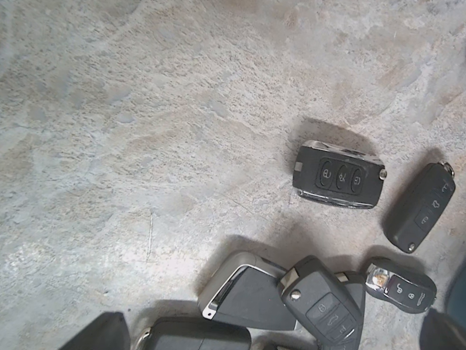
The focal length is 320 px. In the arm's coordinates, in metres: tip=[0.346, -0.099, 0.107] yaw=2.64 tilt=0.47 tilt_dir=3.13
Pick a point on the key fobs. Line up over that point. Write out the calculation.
Key fobs: at (337, 179)
Going straight down, the gripper lands at: (205, 198)
Error right in the image ≈ 0.072 m
Error up in the image ≈ 0.006 m
Image right, in the arm's axes = (cos(yaw), sin(yaw)) = (cos(2.64), sin(2.64)) = (-0.877, 0.481)
Image up, in the arm's axes = (-sin(yaw), cos(yaw)) = (-0.481, -0.877)
Move = error right * image right + error up * image up = 0.072 * (-0.877, 0.481) + 0.006 * (-0.481, -0.877) = (-0.066, 0.029) m
Goal = tip + move = (0.346, -0.099) + (-0.066, 0.029) = (0.280, -0.070) m
Distance to move = sqrt((-0.066)^2 + 0.029^2) = 0.072 m
Lined up before the move (within 0.02 m)? 0.072 >= 0.02, so no
